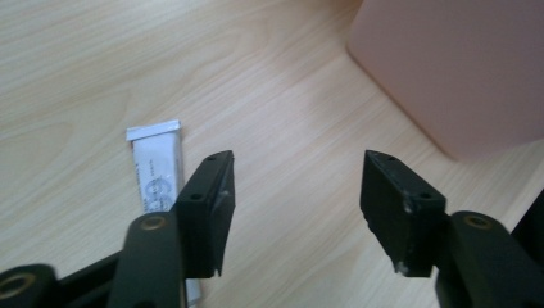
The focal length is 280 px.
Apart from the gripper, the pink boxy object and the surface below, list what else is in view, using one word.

Tube

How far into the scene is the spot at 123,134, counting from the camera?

Around 18.0 cm

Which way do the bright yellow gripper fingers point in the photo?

The gripper fingers are black, not yellow, and they point up into the photo from the bottom.

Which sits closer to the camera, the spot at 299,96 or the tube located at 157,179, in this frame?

The tube located at 157,179

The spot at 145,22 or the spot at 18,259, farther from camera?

The spot at 145,22

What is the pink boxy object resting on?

The pink boxy object is on a light wood-grain surface.

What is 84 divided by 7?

It is 12

